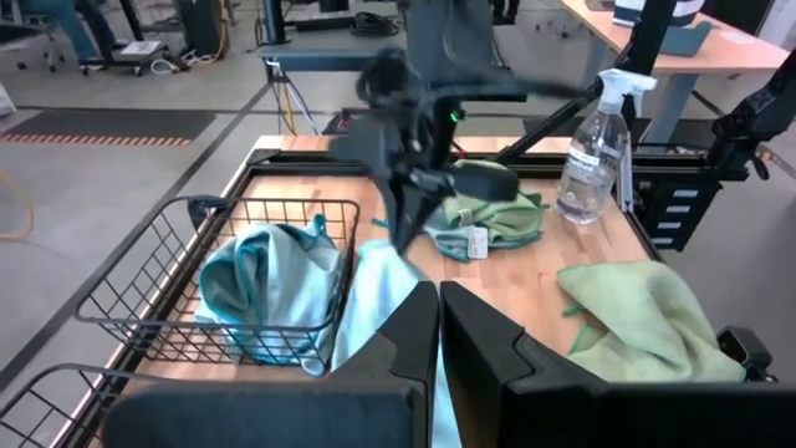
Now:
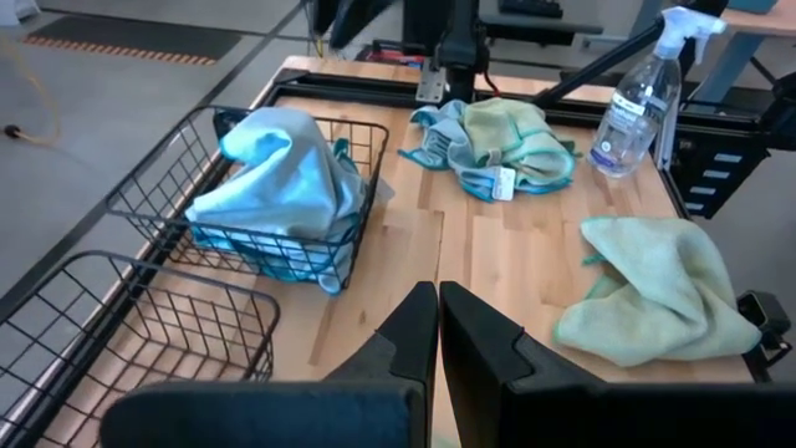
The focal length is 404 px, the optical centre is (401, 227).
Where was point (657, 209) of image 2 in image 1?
[627, 251]
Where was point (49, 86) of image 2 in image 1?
[22, 181]
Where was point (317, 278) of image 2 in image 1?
[300, 361]
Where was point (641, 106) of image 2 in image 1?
[595, 157]
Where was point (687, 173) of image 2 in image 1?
[651, 210]
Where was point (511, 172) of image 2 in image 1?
[484, 230]
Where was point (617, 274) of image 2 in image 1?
[598, 322]
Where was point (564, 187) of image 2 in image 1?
[535, 239]
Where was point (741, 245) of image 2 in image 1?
[719, 267]
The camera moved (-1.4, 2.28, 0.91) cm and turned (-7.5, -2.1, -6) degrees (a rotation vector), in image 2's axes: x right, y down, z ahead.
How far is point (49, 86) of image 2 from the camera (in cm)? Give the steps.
In image 1: (22, 181)
Lens distortion: small
Corrected for the turn = (22, 181) rotated by (7.5, 2.1, 6) degrees = (48, 90)
Parallax in y = 90 - 86 = 4 px, too small to triangulate
Estimated depth ~ 250.3 cm
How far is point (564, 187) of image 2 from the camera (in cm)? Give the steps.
In image 1: (535, 239)
Lens distortion: small
Corrected for the turn = (535, 239) rotated by (7.5, 2.1, 6) degrees = (553, 201)
Parallax in y = 201 - 187 = 14 px
Pixels from centre = 201 - 227 = -26 px
Depth = (focal length * move down - pixels from centre * move ahead) / parallax = (404 * 2.28 - (-26) * 0.91) / 14 = (921.12 - (-23.66)) / 14 = 944.78 / 14 = 67.5 cm
